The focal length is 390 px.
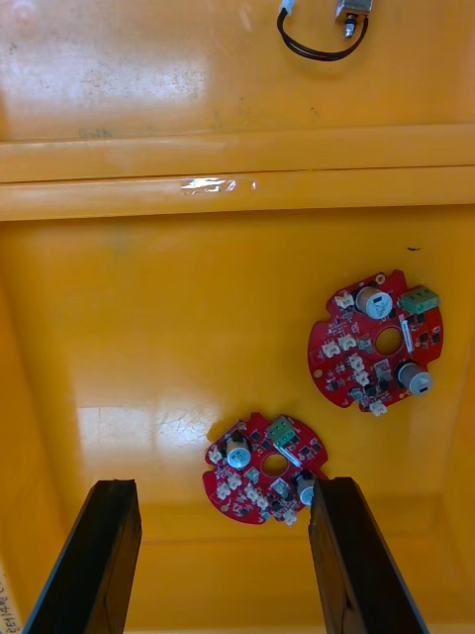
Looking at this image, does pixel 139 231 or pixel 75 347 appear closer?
pixel 139 231

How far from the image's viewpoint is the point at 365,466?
0.291 meters

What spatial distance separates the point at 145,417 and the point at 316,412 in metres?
0.121

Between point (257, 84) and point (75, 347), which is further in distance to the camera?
point (75, 347)

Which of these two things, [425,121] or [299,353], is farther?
[299,353]

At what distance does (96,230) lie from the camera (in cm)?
23.1

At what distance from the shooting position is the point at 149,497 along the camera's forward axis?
0.304m

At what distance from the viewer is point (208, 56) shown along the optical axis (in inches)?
7.85

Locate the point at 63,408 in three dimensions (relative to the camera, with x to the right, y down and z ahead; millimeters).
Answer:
(-117, 72, 276)

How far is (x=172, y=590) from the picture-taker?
299 mm

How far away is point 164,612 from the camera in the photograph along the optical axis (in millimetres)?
288

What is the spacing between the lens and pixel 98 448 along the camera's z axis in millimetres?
288

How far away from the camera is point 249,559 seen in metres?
0.312

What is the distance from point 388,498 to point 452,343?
0.451 feet

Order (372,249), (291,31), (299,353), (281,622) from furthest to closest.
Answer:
(281,622)
(299,353)
(372,249)
(291,31)

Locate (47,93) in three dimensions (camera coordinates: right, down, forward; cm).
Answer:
(-9.7, -11.4, 20.6)

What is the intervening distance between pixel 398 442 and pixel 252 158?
23.4 cm

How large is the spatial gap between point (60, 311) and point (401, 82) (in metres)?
0.238

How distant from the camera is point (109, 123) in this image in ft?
0.692

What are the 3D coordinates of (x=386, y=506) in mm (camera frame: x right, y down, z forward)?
(126, 158, 306)

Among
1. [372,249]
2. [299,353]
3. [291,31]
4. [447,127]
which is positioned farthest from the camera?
[299,353]

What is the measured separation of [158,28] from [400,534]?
1.288 ft

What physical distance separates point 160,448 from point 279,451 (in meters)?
0.087
